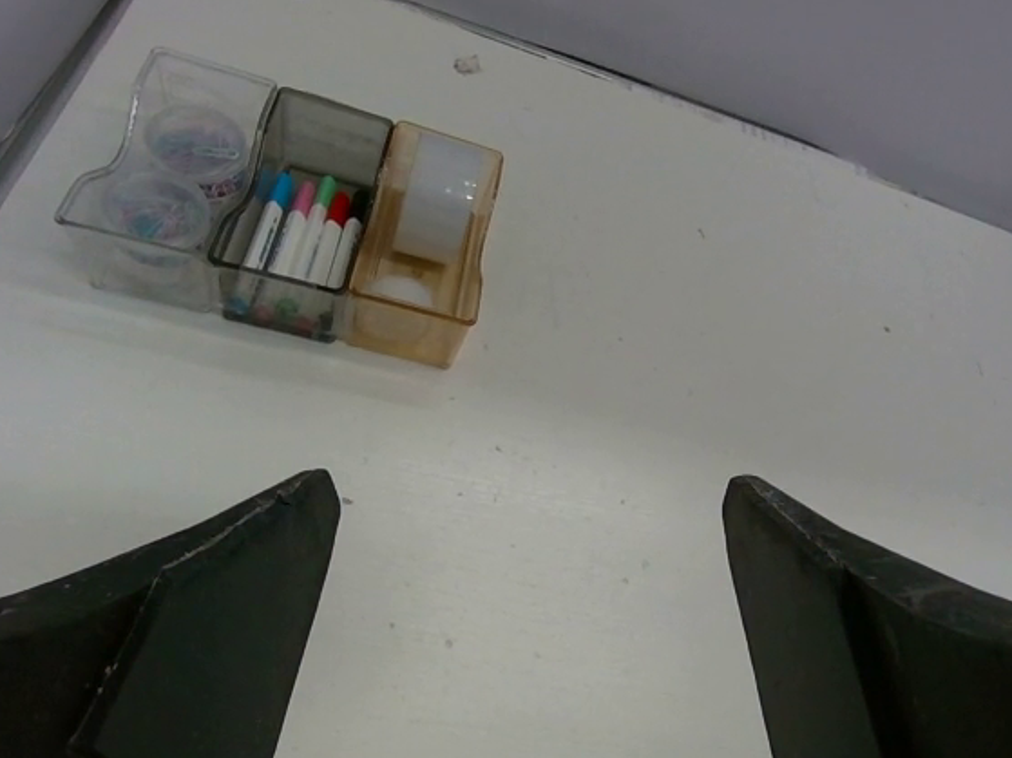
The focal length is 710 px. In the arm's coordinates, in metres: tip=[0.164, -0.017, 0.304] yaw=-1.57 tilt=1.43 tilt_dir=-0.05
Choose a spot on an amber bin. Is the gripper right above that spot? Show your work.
Amber bin: at (382, 324)
Going straight down, the gripper lands at: (354, 695)
Offset right in the picture: about -0.019 m, after correcting for the viewing angle (in raw pixels, the point is right of the landing spot)
Offset up in the picture: about 0.214 m
Picture right, in the arm's axes = (cos(yaw), sin(yaw)) = (cos(-1.57), sin(-1.57)) = (0.001, -1.000)
Picture up, in the arm's axes = (-sin(yaw), cos(yaw)) = (1.000, 0.001)
Move = offset right * picture right + offset up * picture up = -0.019 * (0.001, -1.000) + 0.214 * (1.000, 0.001) = (0.214, 0.019) m
Goal = tip + move = (0.164, -0.017) + (0.214, 0.019) = (0.378, 0.002) m
Length of the move = sqrt(0.214^2 + 0.019^2) = 0.215 m
Lined up (within 0.02 m)? 0.215 >= 0.02, so no
